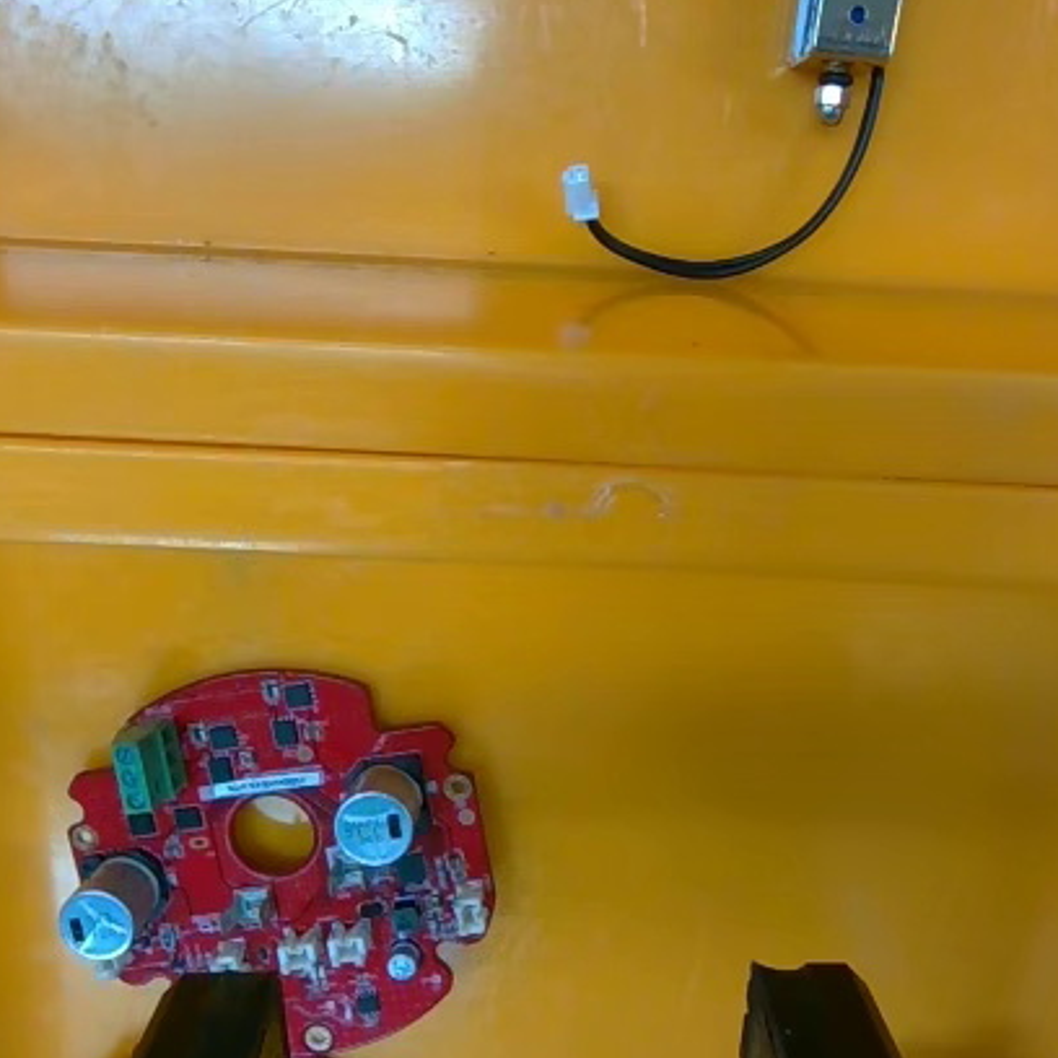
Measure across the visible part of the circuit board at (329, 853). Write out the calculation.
Physical size: about 7.3 cm
Opposite edges: (157, 886), (481, 825)
Size in pixels = sqrt((481 - 157)^2 + (886 - 825)^2) = 330 px
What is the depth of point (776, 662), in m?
0.215
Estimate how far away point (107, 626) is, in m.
0.215
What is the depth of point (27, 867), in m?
0.234
